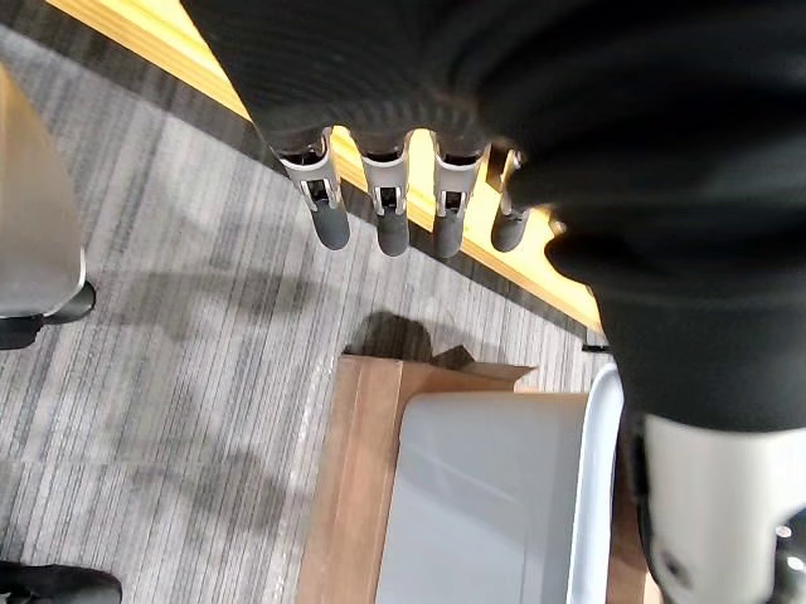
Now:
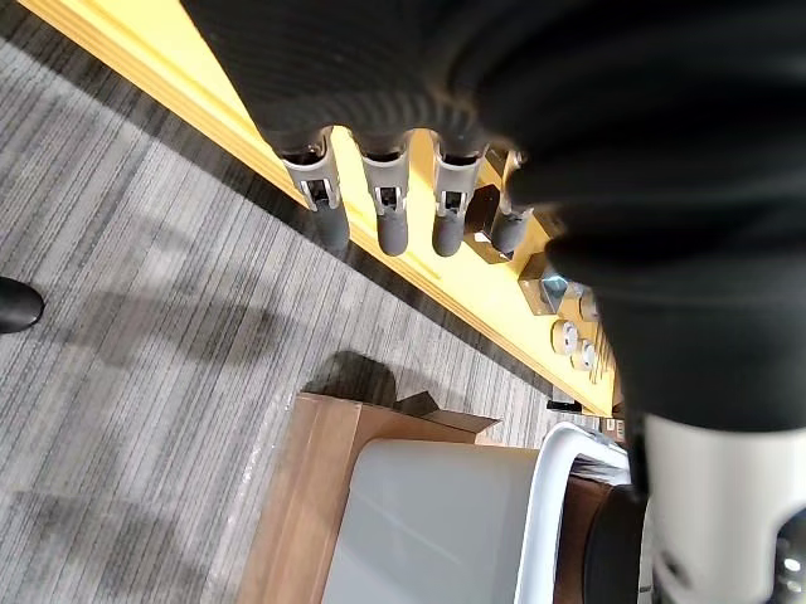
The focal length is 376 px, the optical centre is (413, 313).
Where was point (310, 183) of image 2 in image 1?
on the gripper
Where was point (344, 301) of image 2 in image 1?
[372, 262]
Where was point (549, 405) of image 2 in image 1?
[584, 348]
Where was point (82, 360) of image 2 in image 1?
[139, 341]
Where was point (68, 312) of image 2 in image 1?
[118, 297]
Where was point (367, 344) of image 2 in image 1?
[398, 303]
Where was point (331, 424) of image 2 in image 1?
[375, 383]
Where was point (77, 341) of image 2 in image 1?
[131, 324]
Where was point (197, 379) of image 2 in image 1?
[245, 350]
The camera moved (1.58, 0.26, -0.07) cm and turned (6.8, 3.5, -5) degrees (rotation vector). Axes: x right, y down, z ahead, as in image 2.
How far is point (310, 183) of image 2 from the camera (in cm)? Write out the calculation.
In image 1: it moves with the camera, so can't triangulate
Depth by eye ≈ 12.9 cm
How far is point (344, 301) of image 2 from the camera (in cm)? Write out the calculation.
In image 1: (372, 262)
Lens distortion: small
Without the rotation = (372, 262) rotated by (-6.8, -3.5, 5) degrees = (352, 302)
Shift in x = 352 - 344 = 8 px, too small to triangulate
Depth by eye ≈ 69.9 cm
